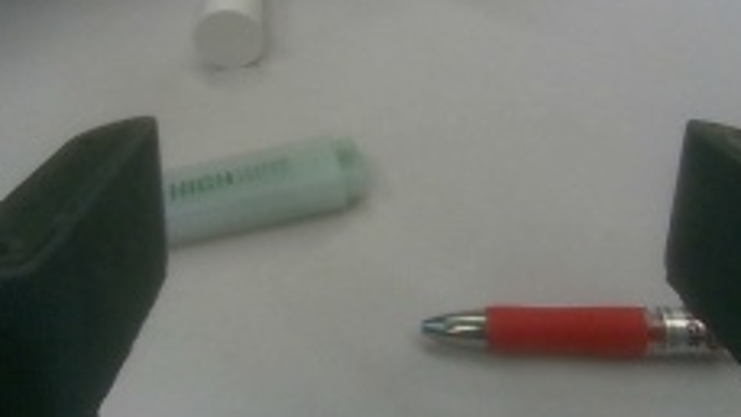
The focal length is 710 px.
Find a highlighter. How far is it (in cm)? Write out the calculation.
Position in the image: (260, 189)
Edges: (256, 154), (271, 223)
Span in the image = sqrt((271 - 256)^2 + (223 - 154)^2) = 71 px
Actual span: about 2.2 cm
Distance from the camera = focal length * actual span / span in the image = 710 * 2.2 / 71 = 22.0 cm
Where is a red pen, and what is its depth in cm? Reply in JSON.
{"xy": [603, 331], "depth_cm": 17.1}
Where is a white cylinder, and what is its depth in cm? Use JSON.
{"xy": [231, 33], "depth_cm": 26.8}
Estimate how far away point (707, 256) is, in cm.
9.1
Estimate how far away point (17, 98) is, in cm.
27.3
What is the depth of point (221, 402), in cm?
17.5
